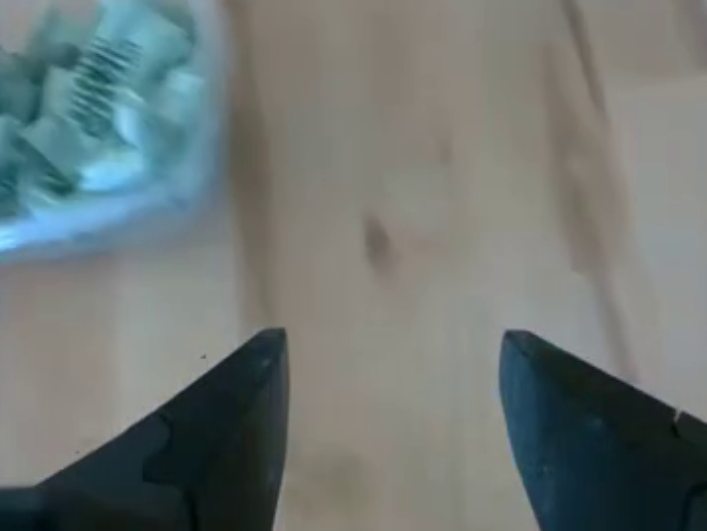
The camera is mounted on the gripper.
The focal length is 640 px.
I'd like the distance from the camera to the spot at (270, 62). 239 mm
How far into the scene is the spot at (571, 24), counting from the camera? 229 mm
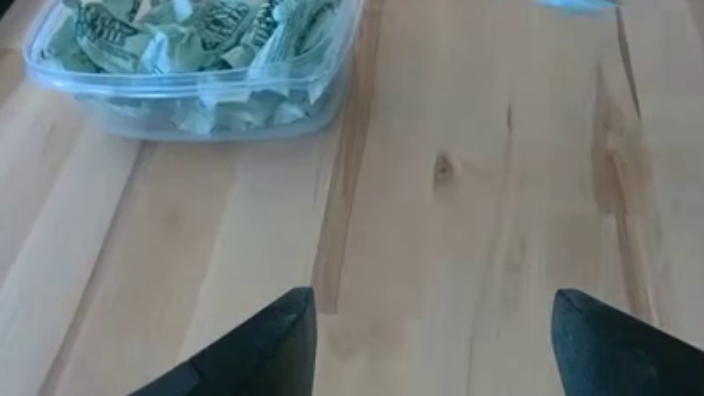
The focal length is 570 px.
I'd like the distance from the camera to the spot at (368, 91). 272 mm
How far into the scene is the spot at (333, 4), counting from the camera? 256 mm
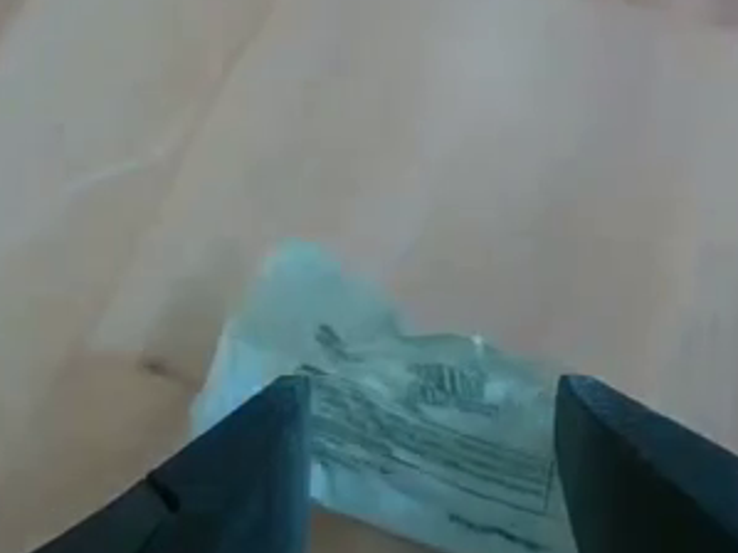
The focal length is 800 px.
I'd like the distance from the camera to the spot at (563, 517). 107 mm
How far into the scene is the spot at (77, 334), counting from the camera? 129 mm
